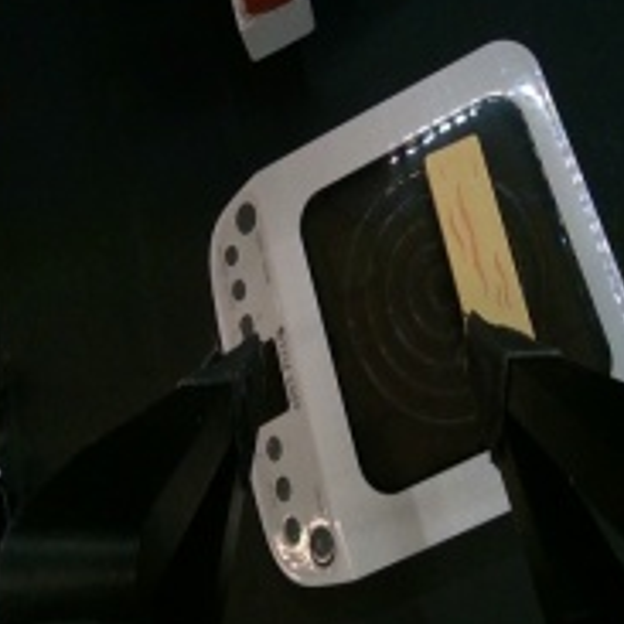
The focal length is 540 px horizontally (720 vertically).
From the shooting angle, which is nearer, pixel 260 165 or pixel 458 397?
pixel 458 397

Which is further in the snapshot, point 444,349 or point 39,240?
point 39,240

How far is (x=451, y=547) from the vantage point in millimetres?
246

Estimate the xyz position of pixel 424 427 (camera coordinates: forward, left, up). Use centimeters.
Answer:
(22.9, -4.8, -3.7)

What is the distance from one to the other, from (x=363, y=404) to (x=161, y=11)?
249 millimetres

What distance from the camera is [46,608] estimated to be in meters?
0.073

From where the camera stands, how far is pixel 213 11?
34.4cm

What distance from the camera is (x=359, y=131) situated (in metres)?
0.259

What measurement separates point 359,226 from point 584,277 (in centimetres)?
10.0

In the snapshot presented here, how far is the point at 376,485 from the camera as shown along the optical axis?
232 mm

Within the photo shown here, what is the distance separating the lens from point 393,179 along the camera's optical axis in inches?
9.88

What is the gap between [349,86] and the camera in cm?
30.3

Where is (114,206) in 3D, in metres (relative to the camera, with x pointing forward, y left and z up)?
(0.336, 0.122, 0.049)

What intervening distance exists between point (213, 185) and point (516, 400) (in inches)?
9.44

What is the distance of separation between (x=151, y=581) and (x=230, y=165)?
259mm

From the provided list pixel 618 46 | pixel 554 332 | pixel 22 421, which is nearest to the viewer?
pixel 554 332

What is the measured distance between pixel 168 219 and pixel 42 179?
10.2 cm

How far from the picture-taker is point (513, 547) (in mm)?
239

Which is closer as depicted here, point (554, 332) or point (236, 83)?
point (554, 332)

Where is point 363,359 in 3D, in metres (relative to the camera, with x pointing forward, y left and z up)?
(0.242, -0.023, -0.016)

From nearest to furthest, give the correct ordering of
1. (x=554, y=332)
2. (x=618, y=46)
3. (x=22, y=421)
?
(x=554, y=332) → (x=618, y=46) → (x=22, y=421)

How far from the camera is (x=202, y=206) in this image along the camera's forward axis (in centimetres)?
31.7

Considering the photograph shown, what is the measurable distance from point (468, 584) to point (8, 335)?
289 mm
